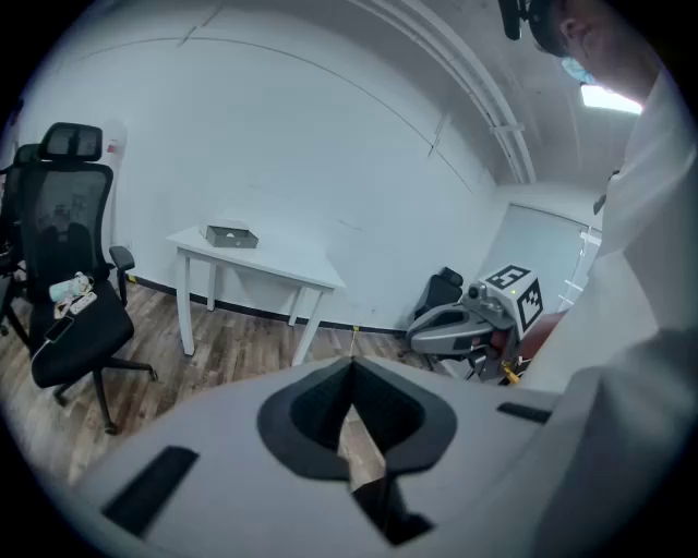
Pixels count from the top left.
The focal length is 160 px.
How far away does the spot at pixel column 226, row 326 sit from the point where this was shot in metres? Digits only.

1.11

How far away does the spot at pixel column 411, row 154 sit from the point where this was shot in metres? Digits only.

1.27

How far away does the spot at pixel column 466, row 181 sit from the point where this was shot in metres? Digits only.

1.60

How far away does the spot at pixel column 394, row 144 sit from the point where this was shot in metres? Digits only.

1.18

